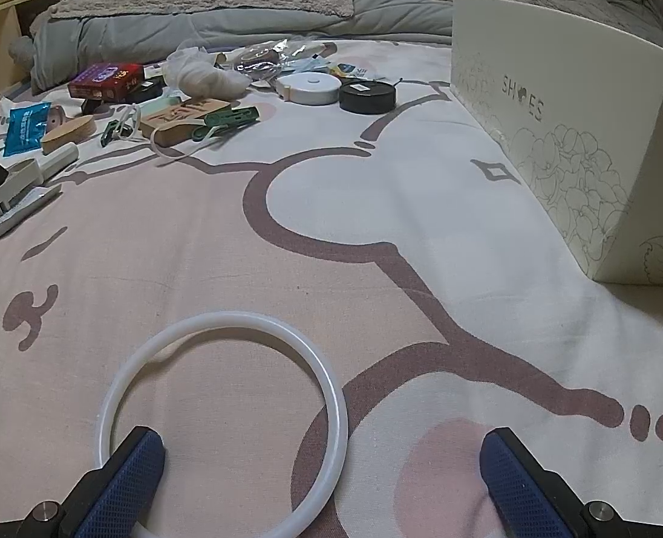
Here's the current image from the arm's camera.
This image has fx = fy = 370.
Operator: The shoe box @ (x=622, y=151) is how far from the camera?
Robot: 11.7 cm.
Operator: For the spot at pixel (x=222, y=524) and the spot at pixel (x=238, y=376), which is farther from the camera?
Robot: The spot at pixel (x=238, y=376).
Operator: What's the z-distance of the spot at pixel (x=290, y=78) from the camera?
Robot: 31.8 cm.
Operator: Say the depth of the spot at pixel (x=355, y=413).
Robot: 10.3 cm.
